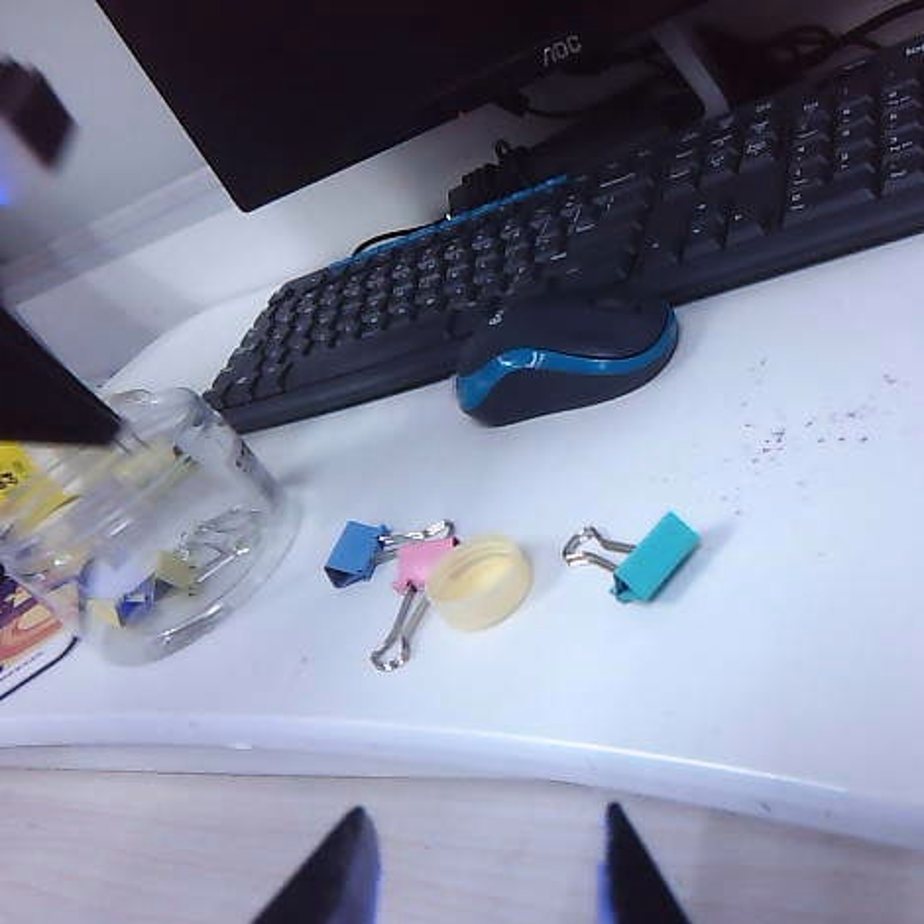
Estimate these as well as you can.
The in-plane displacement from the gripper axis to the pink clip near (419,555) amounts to 5.0 centimetres to the left and 10.6 centimetres down.
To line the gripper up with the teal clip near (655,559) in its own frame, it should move 2.8 centimetres to the right and 7.0 centimetres down.
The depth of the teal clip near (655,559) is 24.9 centimetres.
